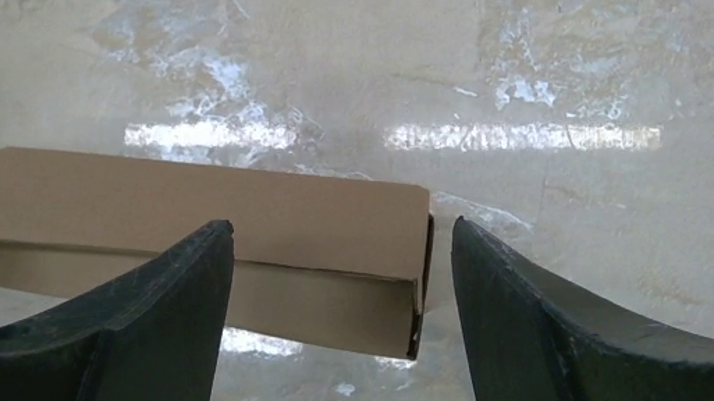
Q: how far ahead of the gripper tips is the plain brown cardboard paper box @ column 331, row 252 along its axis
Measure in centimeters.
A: Along the tool axis, the plain brown cardboard paper box @ column 331, row 252 sits beyond the tool tip by 1.3 cm.
